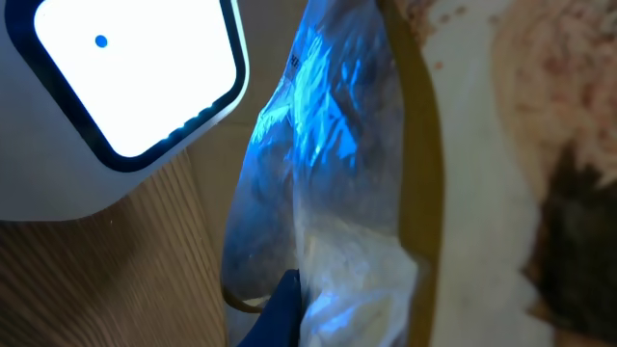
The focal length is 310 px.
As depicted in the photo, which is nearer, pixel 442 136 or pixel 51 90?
pixel 442 136

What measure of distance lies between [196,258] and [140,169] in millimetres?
190

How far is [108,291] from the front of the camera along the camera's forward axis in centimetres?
20.5

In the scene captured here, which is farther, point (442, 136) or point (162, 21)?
point (162, 21)

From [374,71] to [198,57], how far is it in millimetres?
103

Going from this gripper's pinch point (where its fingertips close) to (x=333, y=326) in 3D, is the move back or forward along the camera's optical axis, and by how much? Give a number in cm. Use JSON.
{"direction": "back", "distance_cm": 3.4}

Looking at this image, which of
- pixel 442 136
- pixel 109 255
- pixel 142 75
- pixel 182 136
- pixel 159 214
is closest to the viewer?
pixel 442 136

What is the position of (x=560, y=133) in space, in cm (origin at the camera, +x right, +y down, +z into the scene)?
(3.9, -0.6, 4.8)

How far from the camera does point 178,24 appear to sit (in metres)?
0.132

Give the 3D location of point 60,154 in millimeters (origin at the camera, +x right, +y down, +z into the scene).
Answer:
(-89, -6, 113)

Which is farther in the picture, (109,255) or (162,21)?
(109,255)

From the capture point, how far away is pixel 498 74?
54 millimetres

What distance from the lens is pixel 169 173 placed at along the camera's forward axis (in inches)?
9.91

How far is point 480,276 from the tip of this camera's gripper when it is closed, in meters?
0.055

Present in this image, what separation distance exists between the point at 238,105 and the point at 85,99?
160 mm

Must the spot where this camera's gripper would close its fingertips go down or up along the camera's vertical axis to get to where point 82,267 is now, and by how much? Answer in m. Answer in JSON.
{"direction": "down", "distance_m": 0.022}

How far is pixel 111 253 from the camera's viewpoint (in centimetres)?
20.3

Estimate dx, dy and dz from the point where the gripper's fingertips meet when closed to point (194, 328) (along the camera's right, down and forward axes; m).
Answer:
(-0.111, 0.121, 0.214)

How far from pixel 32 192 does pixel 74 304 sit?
0.101 meters

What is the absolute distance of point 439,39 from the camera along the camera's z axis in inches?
2.39

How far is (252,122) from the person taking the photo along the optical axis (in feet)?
0.888

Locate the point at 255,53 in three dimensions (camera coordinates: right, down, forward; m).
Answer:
(-0.038, -0.090, 0.236)

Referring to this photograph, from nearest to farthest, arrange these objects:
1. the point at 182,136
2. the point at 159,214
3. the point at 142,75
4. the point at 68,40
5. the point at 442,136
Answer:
the point at 442,136 → the point at 68,40 → the point at 142,75 → the point at 182,136 → the point at 159,214

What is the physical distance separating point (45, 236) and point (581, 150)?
8.47 inches

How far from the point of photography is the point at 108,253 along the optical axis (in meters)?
0.202

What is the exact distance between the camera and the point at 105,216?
0.645ft

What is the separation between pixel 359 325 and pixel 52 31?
0.120 m
